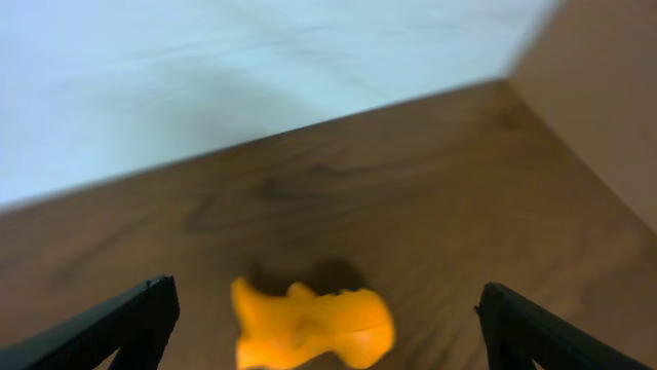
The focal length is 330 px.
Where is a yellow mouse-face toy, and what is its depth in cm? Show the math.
Location: (300, 325)
Edge pixels: (240, 323), (392, 323)
Size in the image = 392 − 240 = 152 px
Physical size ≈ 13.9 cm
Distance = focal length × physical size ÷ size in the image = 330 × 13.9 ÷ 152 = 30.2 cm
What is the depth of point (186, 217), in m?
0.388
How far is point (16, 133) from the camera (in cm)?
30.2
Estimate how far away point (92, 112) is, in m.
0.319
